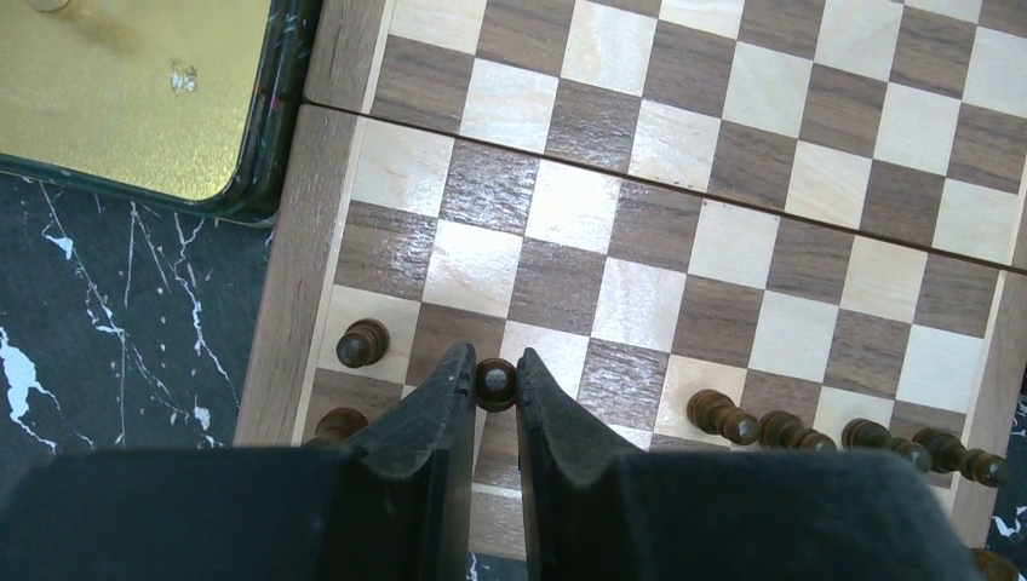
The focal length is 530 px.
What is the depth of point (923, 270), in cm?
19.8
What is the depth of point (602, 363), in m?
0.189
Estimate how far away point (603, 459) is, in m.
0.072
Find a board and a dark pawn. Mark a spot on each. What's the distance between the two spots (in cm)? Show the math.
Board: pixel (715, 241), depth ≈ 19.1 cm
Dark pawn: pixel (493, 379), depth ≈ 14.7 cm
Gap across the image ≈ 9.1 cm
Depth gap = 19.1 − 14.7 = 4.4 cm
Straight-line distance = √(gap across the image² + depth gap²) = √(9.1² + 4.4²) = 10.1 cm
